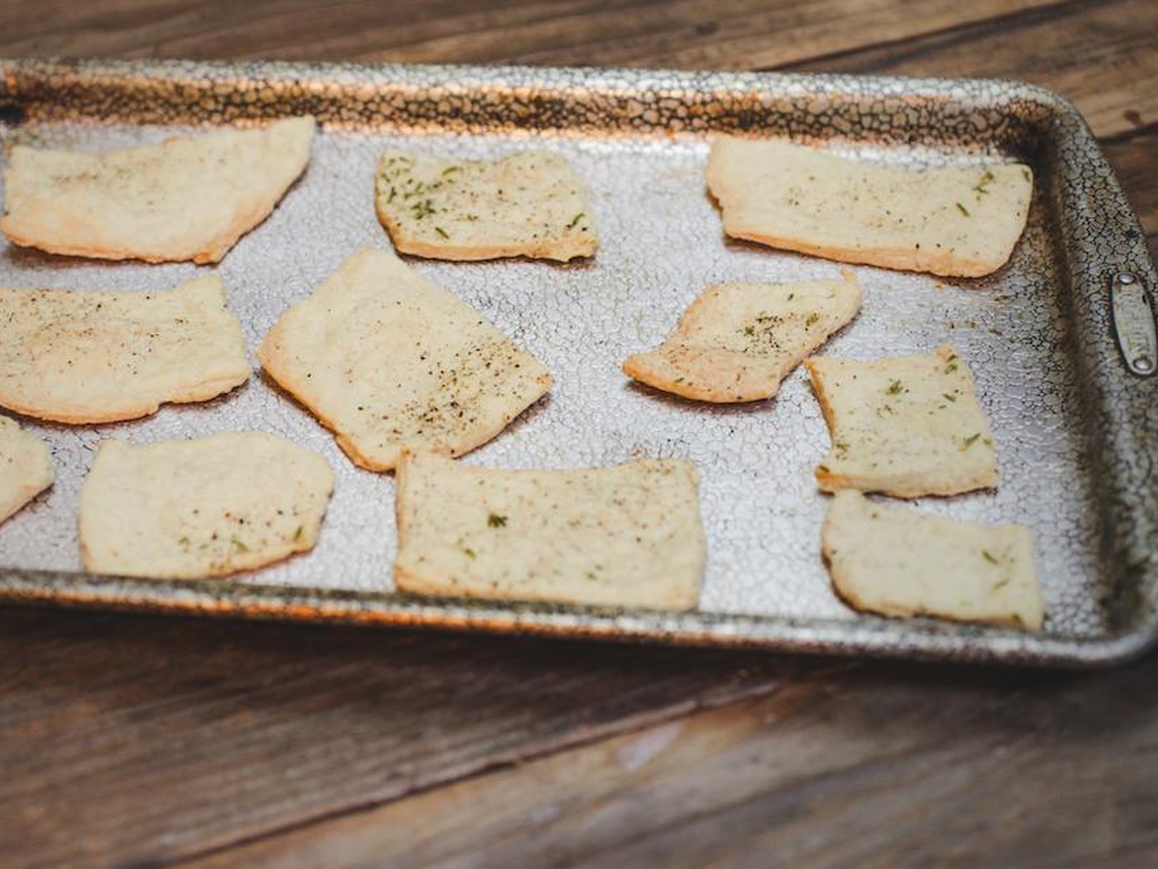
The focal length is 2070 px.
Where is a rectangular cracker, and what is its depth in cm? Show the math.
Position in the image: (868, 205)
Opposite edges: (707, 184), (1023, 227)
Size in pixels = √((1023 - 707)² + (227 - 184)²) = 319 px
True size ≈ 9.2 cm
Depth = focal length × true size / size in pixels = 2070 × 9.2 / 319 = 59.7 cm
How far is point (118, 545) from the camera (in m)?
0.512
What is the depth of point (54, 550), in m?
0.520
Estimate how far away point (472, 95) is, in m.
0.638
